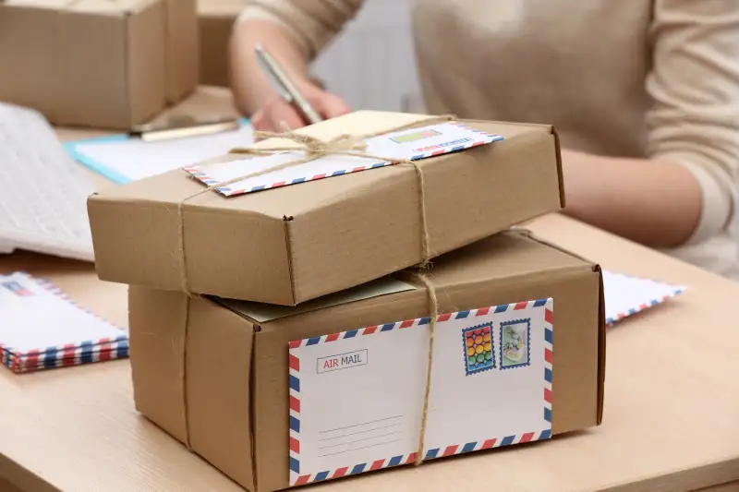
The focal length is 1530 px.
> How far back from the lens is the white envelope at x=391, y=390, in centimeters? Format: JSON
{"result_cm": 113.1}
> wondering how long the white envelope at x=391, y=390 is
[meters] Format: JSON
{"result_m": 0.200}
